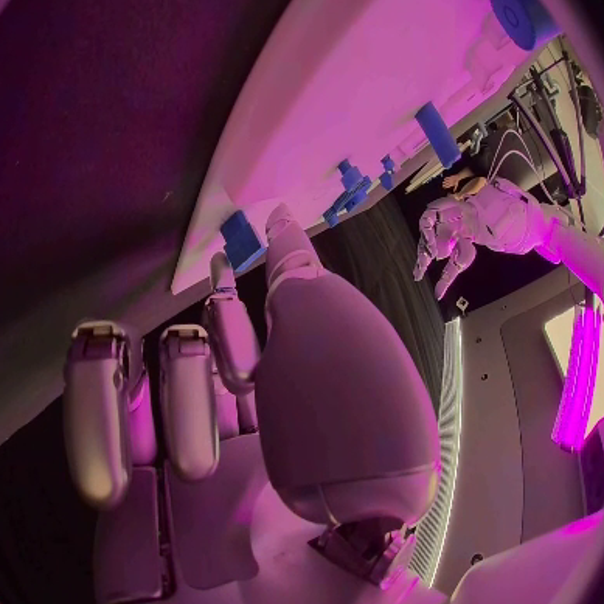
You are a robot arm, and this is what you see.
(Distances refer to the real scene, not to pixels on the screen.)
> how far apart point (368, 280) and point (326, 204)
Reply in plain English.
Between point (368, 280) and point (326, 204), the distance is 95.5 cm.
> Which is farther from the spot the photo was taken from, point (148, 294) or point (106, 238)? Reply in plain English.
Comparing how far point (148, 294) and point (106, 238) are from the camera, the farther is point (148, 294).
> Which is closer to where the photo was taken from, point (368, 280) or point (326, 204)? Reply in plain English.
Of point (368, 280) and point (326, 204), the one in front from the camera's view is point (326, 204).
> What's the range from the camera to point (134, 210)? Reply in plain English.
Point (134, 210) sits 6.3 cm from the camera.
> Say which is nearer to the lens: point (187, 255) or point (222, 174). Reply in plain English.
Of point (187, 255) and point (222, 174), nearest the camera position is point (222, 174).
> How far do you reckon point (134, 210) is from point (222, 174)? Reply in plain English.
The distance separating point (134, 210) and point (222, 174) is roughly 3.9 cm.
